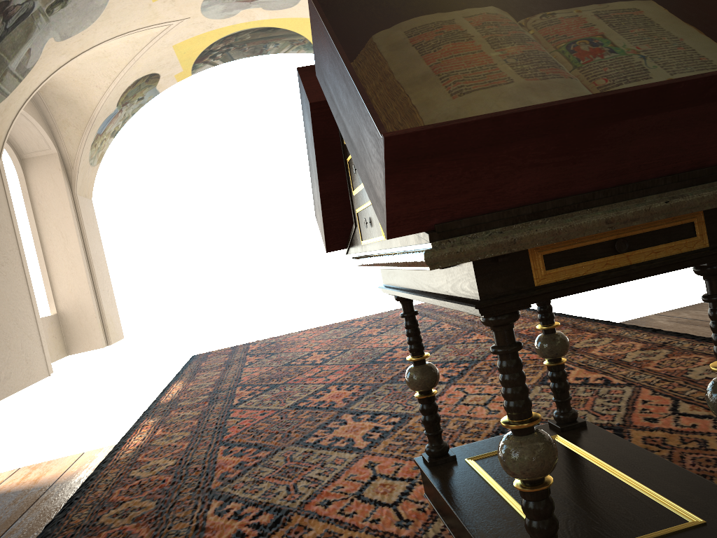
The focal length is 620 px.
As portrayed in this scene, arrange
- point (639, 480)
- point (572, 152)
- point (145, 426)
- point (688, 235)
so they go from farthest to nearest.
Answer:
1. point (145, 426)
2. point (639, 480)
3. point (688, 235)
4. point (572, 152)

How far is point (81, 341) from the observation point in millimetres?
16360

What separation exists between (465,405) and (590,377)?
88 centimetres

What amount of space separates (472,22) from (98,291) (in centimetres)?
1693

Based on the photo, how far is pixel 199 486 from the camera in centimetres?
370

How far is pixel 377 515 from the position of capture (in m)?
2.78

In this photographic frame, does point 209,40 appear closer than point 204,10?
No

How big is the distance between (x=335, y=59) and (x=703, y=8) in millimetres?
930

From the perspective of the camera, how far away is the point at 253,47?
18027mm

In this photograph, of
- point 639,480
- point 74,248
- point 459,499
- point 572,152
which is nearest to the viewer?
point 572,152

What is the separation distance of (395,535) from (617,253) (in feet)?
5.16

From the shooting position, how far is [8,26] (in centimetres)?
1041

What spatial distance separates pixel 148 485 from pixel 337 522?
5.51 feet

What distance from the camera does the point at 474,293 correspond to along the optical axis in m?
1.58

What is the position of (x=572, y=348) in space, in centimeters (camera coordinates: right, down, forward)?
(178, 56, 517)

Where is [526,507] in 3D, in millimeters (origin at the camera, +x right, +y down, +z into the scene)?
(447, 600, 1648)

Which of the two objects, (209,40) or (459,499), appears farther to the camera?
(209,40)

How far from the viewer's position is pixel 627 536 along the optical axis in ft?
6.16

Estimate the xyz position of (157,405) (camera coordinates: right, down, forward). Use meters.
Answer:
(-2.12, 1.31, 6.53)

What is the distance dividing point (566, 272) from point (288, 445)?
2.99 meters

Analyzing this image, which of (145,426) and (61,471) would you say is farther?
(145,426)

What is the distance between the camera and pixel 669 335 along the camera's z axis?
16.2 ft

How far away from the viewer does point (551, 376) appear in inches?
113
